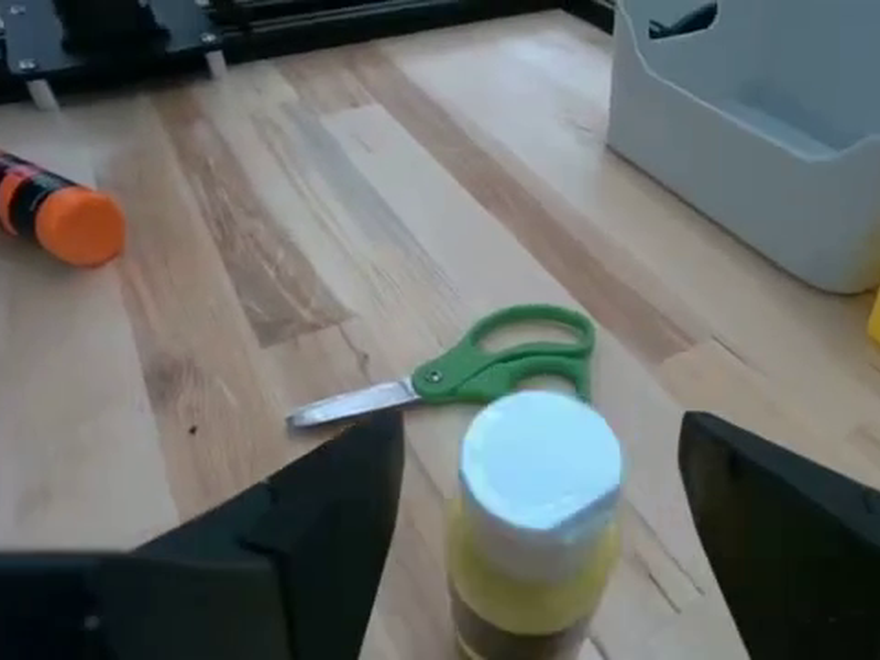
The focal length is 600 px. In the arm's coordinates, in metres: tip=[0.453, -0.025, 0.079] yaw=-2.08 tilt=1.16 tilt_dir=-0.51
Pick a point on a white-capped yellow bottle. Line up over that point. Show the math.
White-capped yellow bottle: at (532, 505)
Spot straight below the gripper: (545, 432)
Error right in the image ~ -0.004 m
Error up in the image ~ -0.020 m
Image right, in the arm's axes = (cos(yaw), sin(yaw)) = (cos(-2.08), sin(-2.08)) = (-0.487, -0.873)
Image up, in the arm's axes = (-sin(yaw), cos(yaw)) = (0.873, -0.487)
Move = error right * image right + error up * image up = -0.004 * (-0.487, -0.873) + (-0.020) * (0.873, -0.487) = (-0.016, 0.013) m
Goal = tip + move = (0.453, -0.025) + (-0.016, 0.013) = (0.437, -0.012) m
Length of the move = sqrt((-0.016)**2 + 0.013**2) = 0.021 m
Lined up before the move (within 0.02 m)? 0.021 >= 0.02, so no
